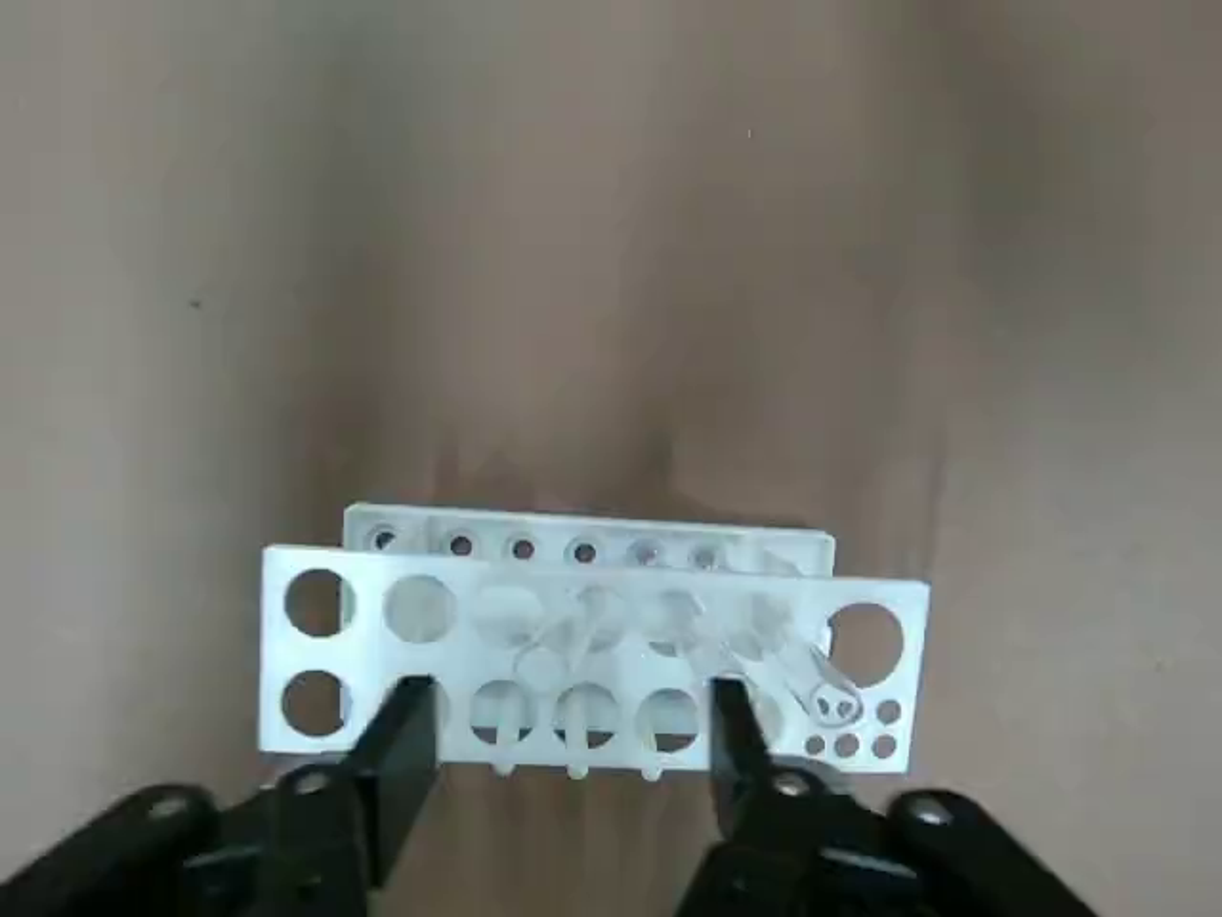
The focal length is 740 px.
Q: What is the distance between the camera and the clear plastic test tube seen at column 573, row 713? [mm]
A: 248 mm
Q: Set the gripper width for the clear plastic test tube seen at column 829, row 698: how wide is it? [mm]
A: 16 mm
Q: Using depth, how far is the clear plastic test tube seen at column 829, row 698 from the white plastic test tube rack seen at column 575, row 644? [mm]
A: 90 mm
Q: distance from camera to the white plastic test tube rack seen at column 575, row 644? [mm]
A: 246 mm
